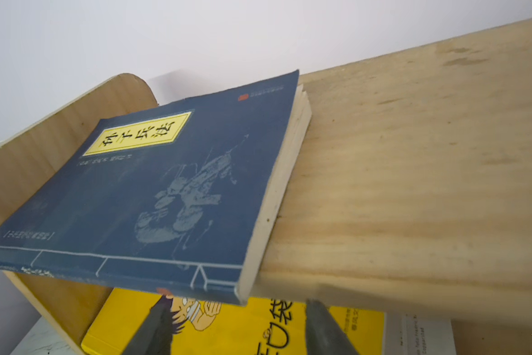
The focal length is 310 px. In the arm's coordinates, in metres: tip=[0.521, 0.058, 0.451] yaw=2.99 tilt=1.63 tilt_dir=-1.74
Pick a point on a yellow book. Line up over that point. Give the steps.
Yellow book: pixel (250, 352)
Spot straight below the gripper: (233, 326)
Gap right in the picture ≈ -0.021 m (measured in the arm's xy plane; from this camera angle, the point appears right of the landing spot)
Gap up in the picture ≈ 0.057 m (measured in the arm's xy plane; from this camera angle, the point appears below the landing spot)
Picture right, in the arm's axes = (cos(yaw), sin(yaw)) = (cos(2.99), sin(2.99)) = (-0.989, 0.151)
Picture up, in the arm's axes = (-sin(yaw), cos(yaw)) = (-0.151, -0.989)
Move = gap right * picture right + gap up * picture up = -0.021 * (-0.989, 0.151) + 0.057 * (-0.151, -0.989) = (0.012, -0.060) m
Target = tip + move = (0.521, 0.058) + (0.012, -0.060) = (0.533, -0.002) m
Distance to move = sqrt(0.012^2 + (-0.060)^2) = 0.061 m
Lined up before the move (within 0.02 m)? 0.061 >= 0.02, so no
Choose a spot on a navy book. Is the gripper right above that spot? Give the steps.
Navy book: pixel (157, 182)
Spot straight below the gripper: (233, 326)
Gap right in the picture ≈ -0.036 m
Gap up in the picture ≈ 0.076 m
Picture right, in the arm's axes = (cos(yaw), sin(yaw)) = (cos(2.99), sin(2.99)) = (-0.989, 0.151)
Picture up, in the arm's axes = (-sin(yaw), cos(yaw)) = (-0.151, -0.989)
Move = gap right * picture right + gap up * picture up = -0.036 * (-0.989, 0.151) + 0.076 * (-0.151, -0.989) = (0.024, -0.081) m
Target = tip + move = (0.521, 0.058) + (0.024, -0.081) = (0.545, -0.023) m
Distance to move = sqrt(0.024^2 + (-0.081)^2) = 0.084 m
Lined up (within 0.02 m)? 0.084 >= 0.02, so no
